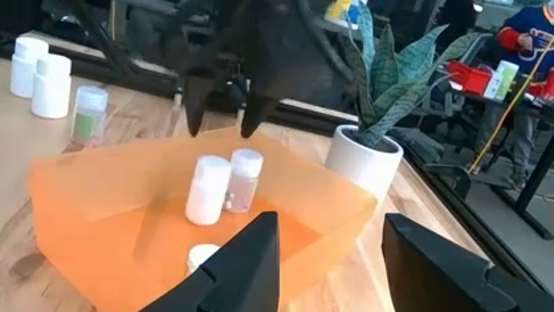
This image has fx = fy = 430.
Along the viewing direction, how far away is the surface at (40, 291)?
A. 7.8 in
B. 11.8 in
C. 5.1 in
B. 11.8 in
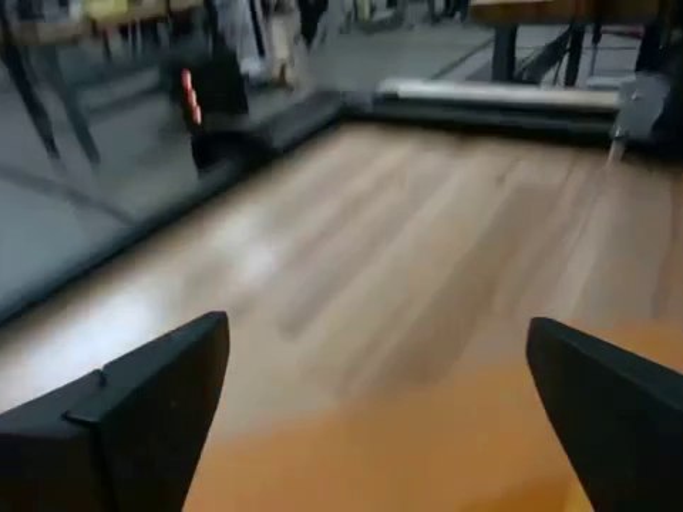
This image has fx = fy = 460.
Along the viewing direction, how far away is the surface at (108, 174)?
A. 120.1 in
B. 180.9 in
A. 120.1 in
